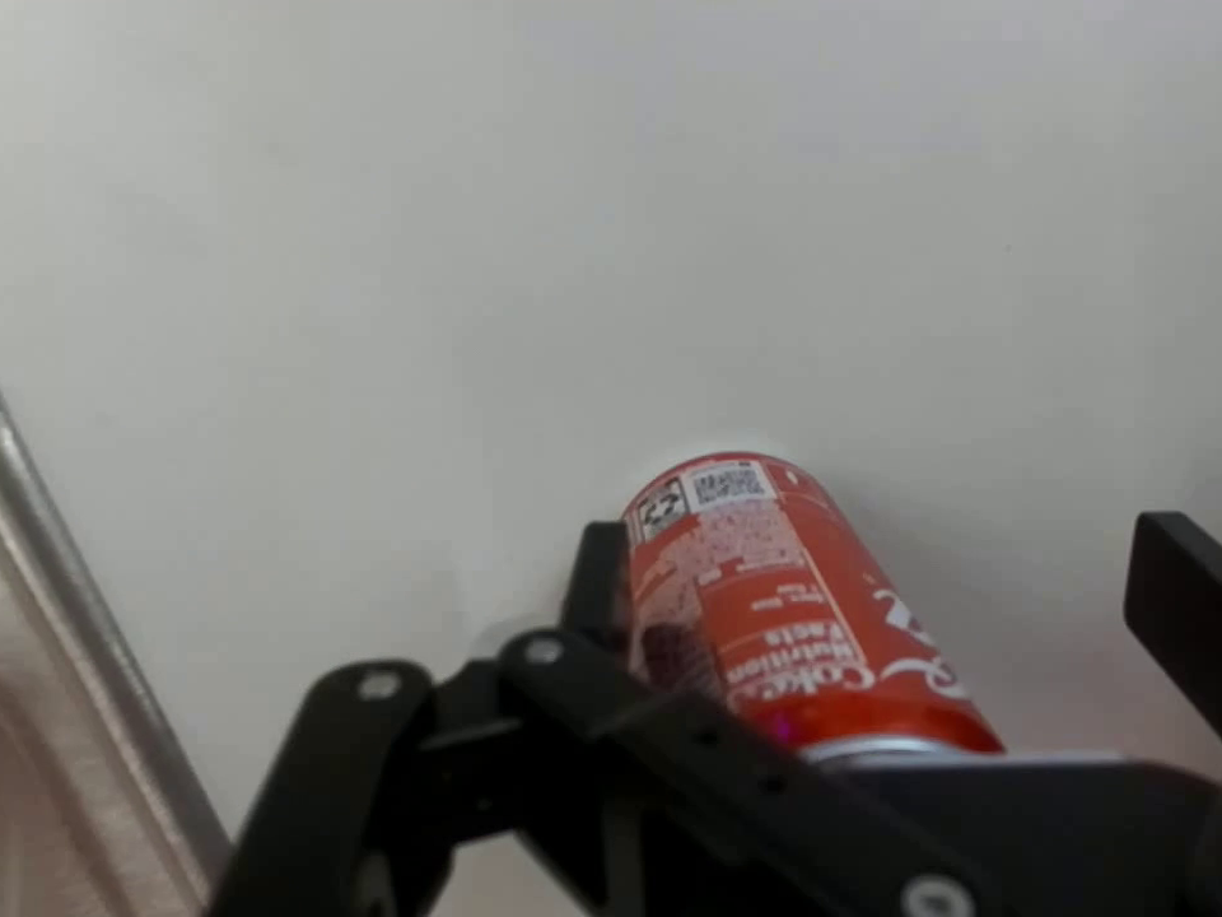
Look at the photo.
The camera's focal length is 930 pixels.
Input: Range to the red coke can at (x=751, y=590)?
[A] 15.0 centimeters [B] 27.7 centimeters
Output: A
